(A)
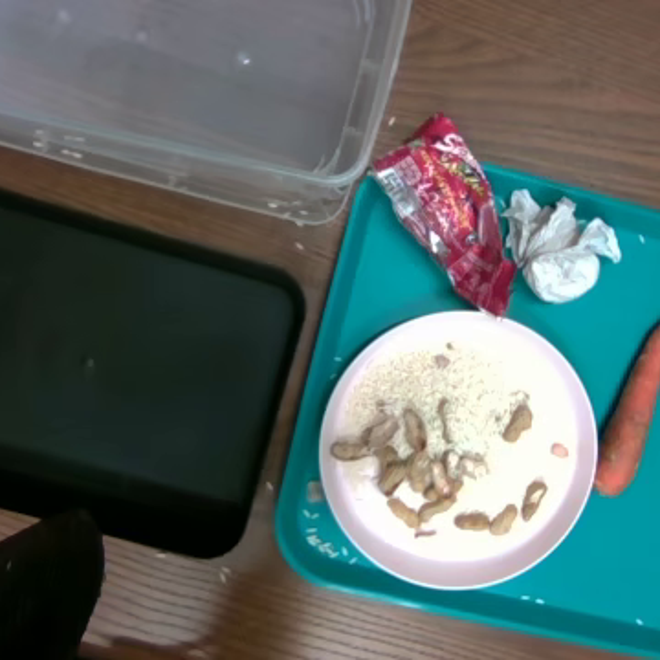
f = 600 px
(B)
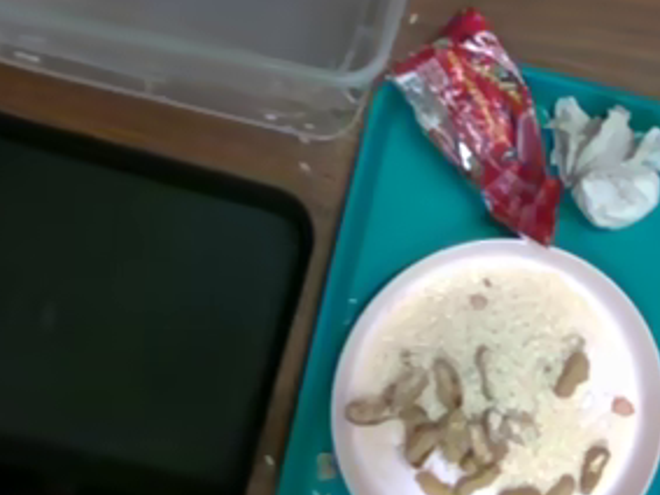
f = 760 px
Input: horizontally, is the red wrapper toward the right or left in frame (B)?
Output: Right
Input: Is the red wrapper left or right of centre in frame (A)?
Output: Right
